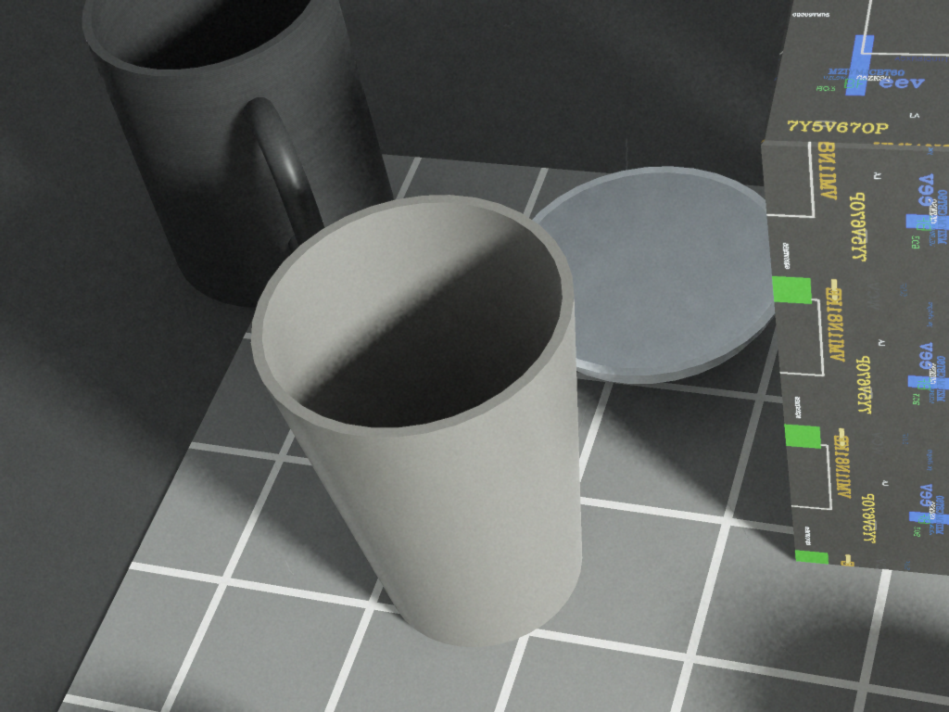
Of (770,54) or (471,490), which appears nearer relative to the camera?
(471,490)

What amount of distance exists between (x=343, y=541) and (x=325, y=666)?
0.147 ft

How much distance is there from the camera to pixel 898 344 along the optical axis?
48.1 centimetres

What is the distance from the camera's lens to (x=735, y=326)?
61.8 cm

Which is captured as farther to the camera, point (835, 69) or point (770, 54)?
point (770, 54)

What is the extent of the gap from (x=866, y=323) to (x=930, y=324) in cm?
1.5

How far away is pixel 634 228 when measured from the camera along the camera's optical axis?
2.136 ft

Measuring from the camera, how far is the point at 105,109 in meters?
0.761

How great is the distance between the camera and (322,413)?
0.537m

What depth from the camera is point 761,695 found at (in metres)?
0.534

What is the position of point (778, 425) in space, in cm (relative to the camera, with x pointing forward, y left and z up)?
(59.6, -9.4, -2.1)

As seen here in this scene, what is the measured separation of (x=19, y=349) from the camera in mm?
679

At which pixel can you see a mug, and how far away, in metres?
[239,126], 0.609 metres

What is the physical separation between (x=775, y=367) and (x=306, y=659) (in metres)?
0.174

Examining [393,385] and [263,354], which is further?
[393,385]

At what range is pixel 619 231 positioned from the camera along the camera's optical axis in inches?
25.64

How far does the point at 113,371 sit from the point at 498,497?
8.32 inches

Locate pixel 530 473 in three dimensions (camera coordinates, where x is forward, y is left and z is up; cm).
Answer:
(50.2, -1.5, -3.1)
